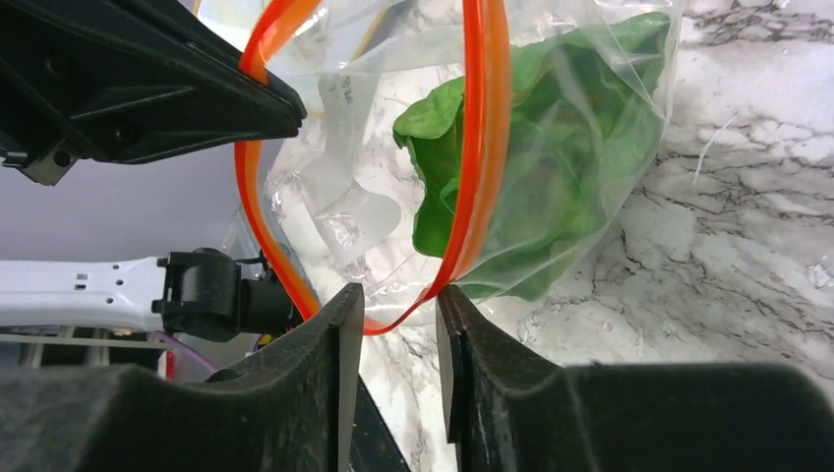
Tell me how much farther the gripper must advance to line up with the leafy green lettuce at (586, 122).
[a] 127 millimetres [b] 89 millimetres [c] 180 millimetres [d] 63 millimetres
d

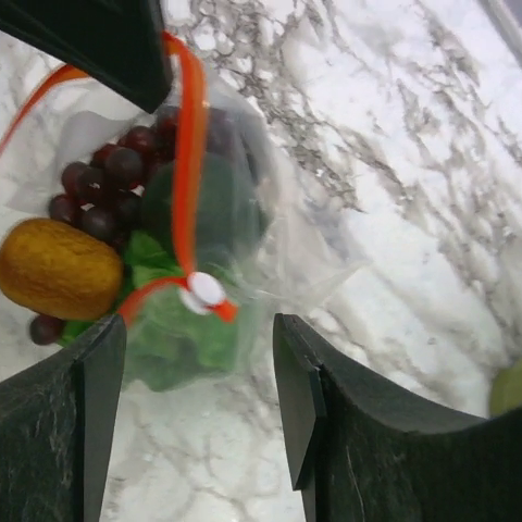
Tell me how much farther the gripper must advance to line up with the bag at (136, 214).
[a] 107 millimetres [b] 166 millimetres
a

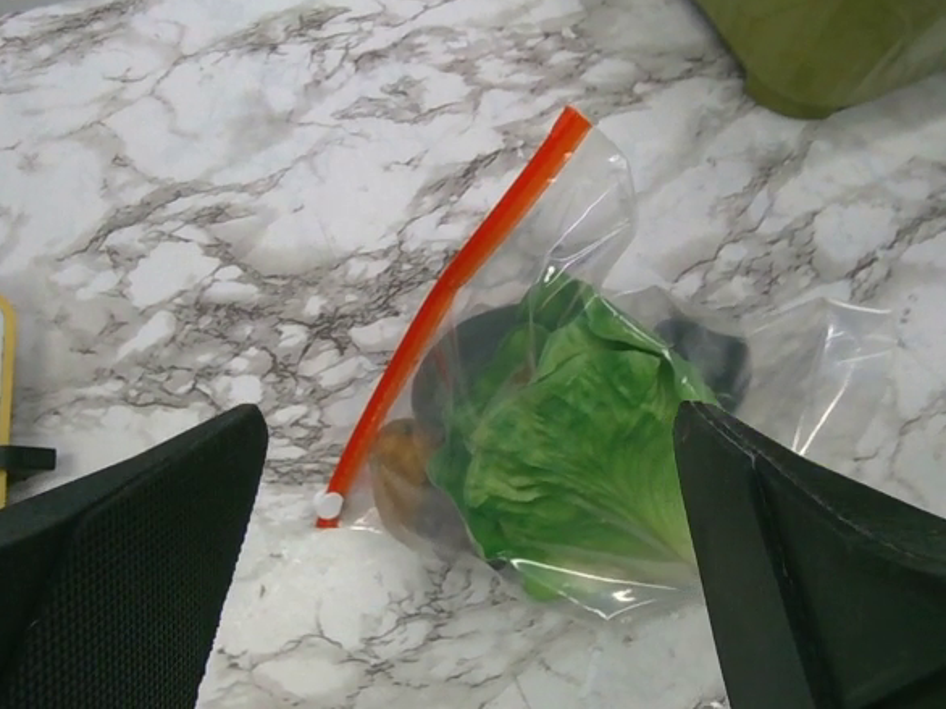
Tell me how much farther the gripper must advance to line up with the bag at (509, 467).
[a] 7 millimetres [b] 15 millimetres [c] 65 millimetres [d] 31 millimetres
c

